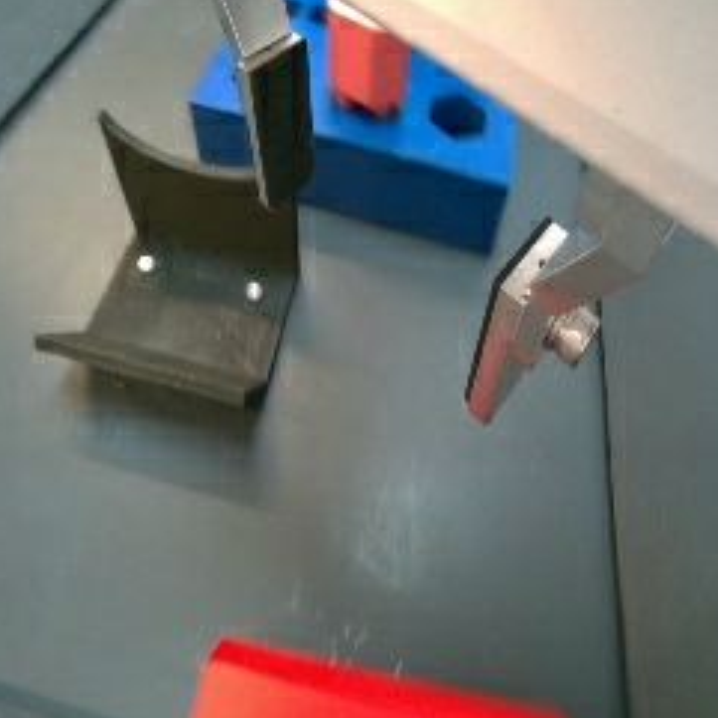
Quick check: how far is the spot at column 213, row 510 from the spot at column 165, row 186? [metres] About 0.158 metres
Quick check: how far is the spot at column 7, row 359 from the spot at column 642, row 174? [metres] About 0.338 metres
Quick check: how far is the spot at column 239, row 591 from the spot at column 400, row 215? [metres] About 0.218 metres
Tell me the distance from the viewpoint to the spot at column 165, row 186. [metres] About 0.295 metres
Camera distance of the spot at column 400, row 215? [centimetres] About 34.1 centimetres
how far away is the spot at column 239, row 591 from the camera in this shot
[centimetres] About 23.2 centimetres
